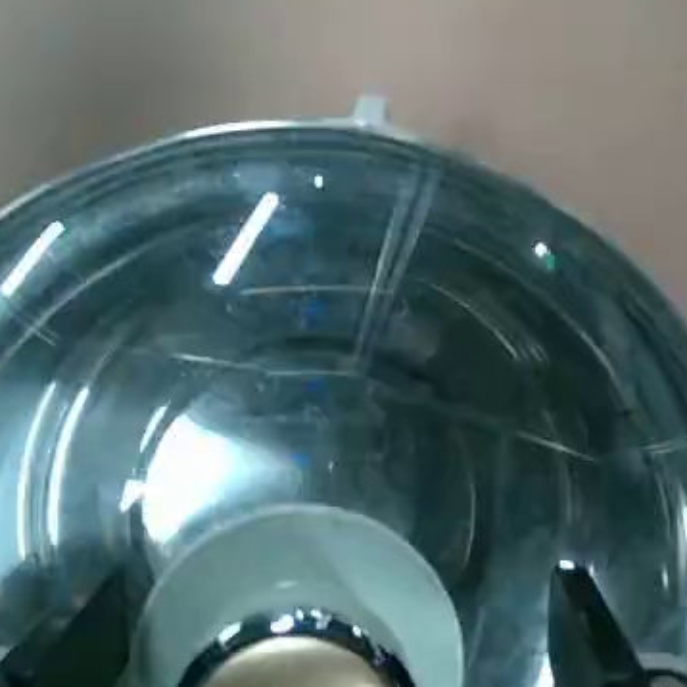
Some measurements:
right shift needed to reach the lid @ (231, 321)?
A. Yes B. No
B

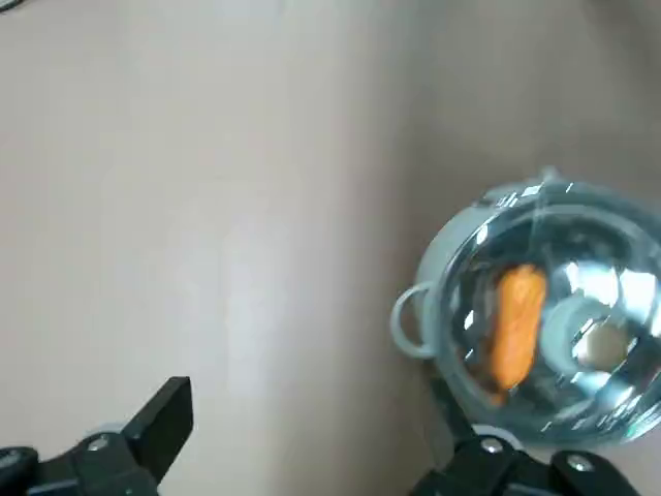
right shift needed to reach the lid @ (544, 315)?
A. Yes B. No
A

